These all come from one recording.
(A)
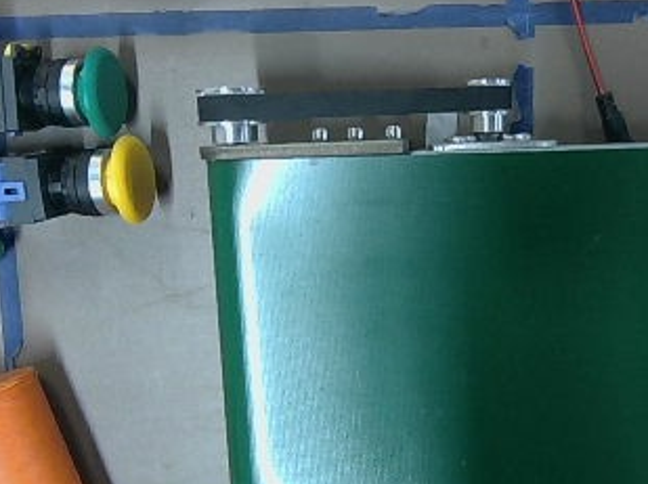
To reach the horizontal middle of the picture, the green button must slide right.
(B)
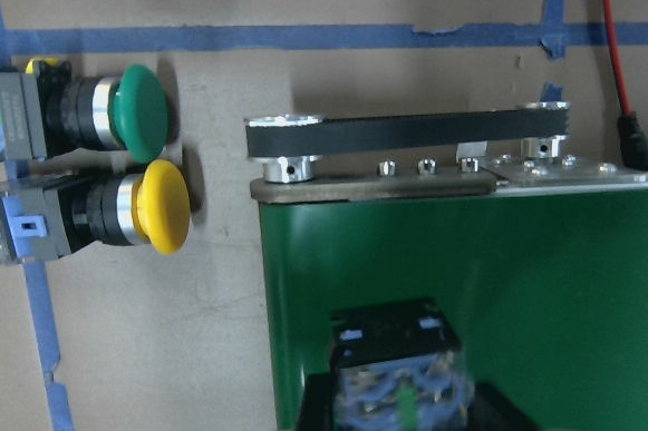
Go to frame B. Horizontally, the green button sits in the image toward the left.
